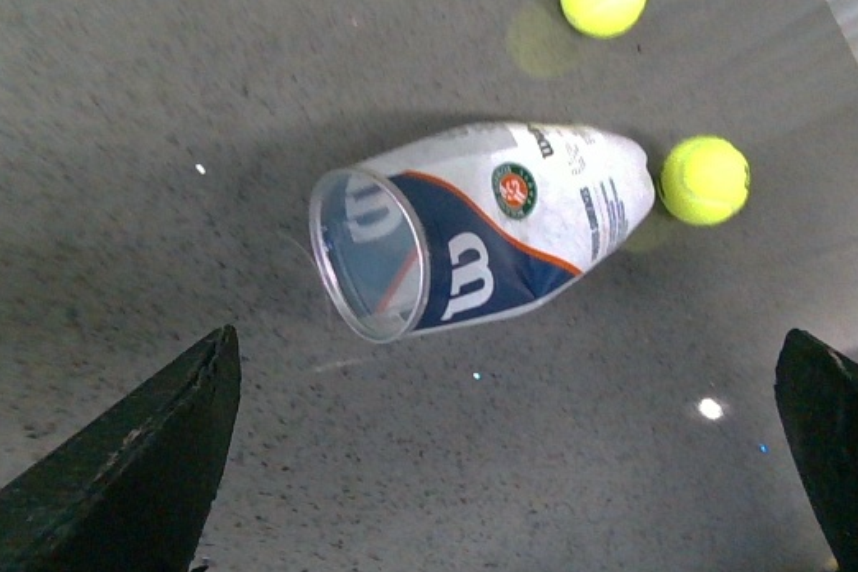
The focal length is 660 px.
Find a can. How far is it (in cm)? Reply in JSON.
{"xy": [465, 226], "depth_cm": 28.0}
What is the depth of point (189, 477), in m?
0.083
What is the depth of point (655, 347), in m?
0.454
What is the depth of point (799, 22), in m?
1.001
